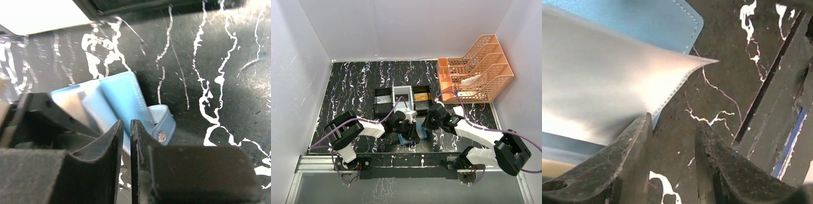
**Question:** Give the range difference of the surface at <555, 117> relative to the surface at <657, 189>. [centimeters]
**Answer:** -5.7 centimeters

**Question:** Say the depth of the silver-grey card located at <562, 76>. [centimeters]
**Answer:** 11.1 centimeters

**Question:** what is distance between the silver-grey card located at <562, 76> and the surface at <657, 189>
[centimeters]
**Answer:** 8.5 centimeters

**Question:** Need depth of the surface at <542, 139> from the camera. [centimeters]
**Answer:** 11.3 centimeters

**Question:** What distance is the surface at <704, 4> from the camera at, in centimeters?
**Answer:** 17.3 centimeters

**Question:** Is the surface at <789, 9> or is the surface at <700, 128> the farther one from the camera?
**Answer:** The surface at <789, 9>

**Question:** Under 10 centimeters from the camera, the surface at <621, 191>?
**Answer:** Yes

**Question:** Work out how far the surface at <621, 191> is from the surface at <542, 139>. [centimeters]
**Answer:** 5.2 centimeters

